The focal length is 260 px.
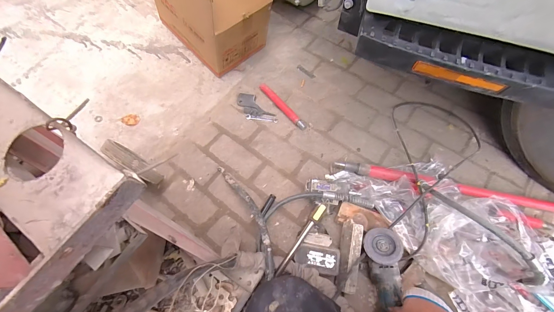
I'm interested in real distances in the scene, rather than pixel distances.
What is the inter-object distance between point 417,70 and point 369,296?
0.568m

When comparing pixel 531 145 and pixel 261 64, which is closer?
pixel 531 145

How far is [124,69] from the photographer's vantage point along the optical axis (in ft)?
3.113

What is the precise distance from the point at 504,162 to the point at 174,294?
103.6 centimetres

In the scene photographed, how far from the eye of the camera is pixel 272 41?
1.086 m

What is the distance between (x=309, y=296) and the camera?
438 millimetres

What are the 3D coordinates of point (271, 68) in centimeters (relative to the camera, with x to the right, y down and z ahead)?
(-2.4, -35.2, 103.3)

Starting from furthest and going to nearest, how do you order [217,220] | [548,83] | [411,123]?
[411,123] > [217,220] > [548,83]

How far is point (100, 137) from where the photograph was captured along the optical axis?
0.859 meters

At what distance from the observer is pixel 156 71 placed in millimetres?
962

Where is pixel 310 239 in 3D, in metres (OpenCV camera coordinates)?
(0.089, 0.218, 0.674)

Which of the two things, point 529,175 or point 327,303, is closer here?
point 327,303

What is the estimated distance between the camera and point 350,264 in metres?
0.643

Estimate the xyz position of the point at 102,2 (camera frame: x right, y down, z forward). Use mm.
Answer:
(-689, -603, 1013)

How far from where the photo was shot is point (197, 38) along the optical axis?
0.881 metres

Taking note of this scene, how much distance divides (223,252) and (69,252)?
1.509 ft

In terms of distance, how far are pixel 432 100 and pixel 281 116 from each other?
0.549 m

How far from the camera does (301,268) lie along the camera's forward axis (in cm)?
61.4

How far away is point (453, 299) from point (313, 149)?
1.787 ft

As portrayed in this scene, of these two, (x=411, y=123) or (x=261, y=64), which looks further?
(x=261, y=64)

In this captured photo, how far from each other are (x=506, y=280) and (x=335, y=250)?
400 millimetres

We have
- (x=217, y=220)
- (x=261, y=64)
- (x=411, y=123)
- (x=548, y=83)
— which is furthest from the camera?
(x=261, y=64)

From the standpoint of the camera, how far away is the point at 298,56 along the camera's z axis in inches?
41.93
